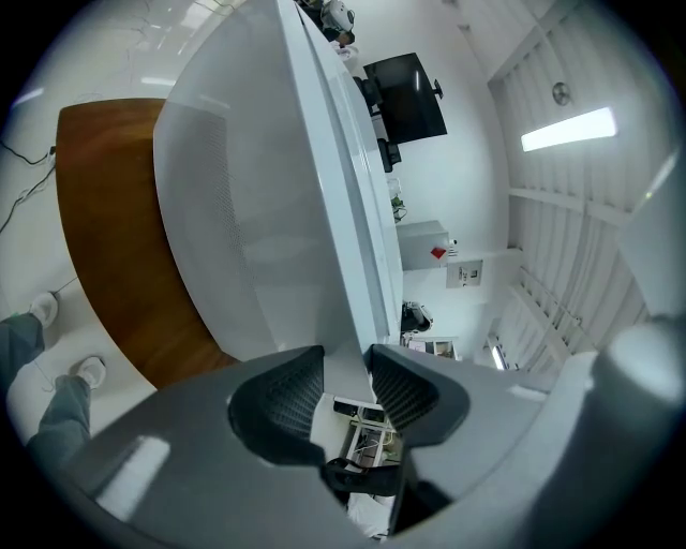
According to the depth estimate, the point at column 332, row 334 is 8.8 centimetres from the camera.
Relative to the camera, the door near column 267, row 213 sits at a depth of 7.3 centimetres.
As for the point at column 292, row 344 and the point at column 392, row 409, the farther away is the point at column 292, row 344.
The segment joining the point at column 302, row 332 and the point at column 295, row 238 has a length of 5.9 centimetres.
